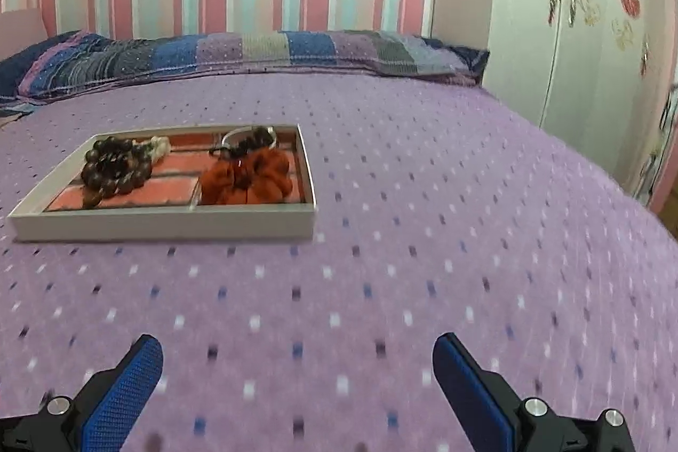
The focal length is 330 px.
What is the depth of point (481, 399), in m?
0.071
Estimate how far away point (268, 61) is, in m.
1.008
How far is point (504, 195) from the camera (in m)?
0.381
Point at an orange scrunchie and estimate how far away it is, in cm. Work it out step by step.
Pixel: (257, 179)
Opposite edges: (199, 178), (287, 175)
Span in the image = √((287 - 199)² + (178 - 175)²) = 88 px
Physical span ≈ 8.7 cm
Distance = focal length · physical span / span in the image = 330 · 8.7 / 88 = 32.6 cm
